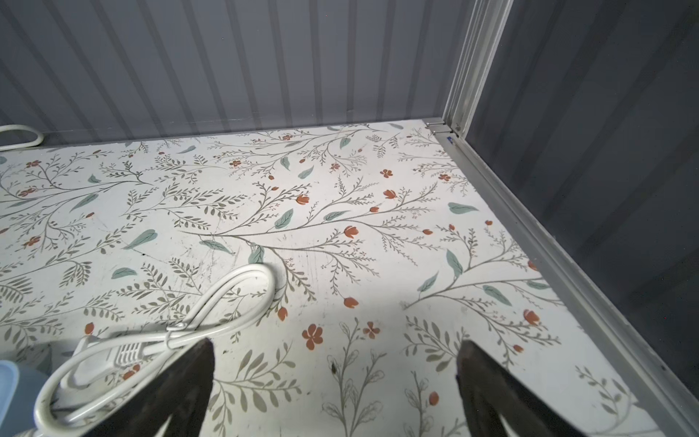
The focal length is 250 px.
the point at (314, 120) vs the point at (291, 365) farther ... The point at (314, 120).
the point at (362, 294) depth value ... 21.2 centimeters.
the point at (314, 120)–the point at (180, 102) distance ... 22.4 centimeters.
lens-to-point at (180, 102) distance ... 41.2 centimeters.
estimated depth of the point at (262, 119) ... 44.6 centimeters.
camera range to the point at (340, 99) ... 43.7 centimeters.
